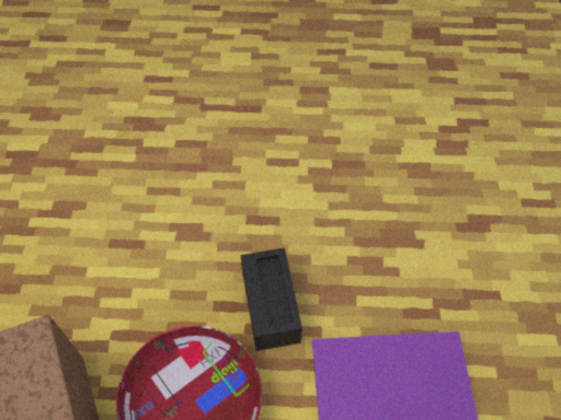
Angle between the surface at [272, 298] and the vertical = 90 degrees
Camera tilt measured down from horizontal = 58 degrees
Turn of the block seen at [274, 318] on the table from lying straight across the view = 79 degrees
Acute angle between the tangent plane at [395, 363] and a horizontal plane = 0 degrees
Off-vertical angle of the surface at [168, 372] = 90 degrees
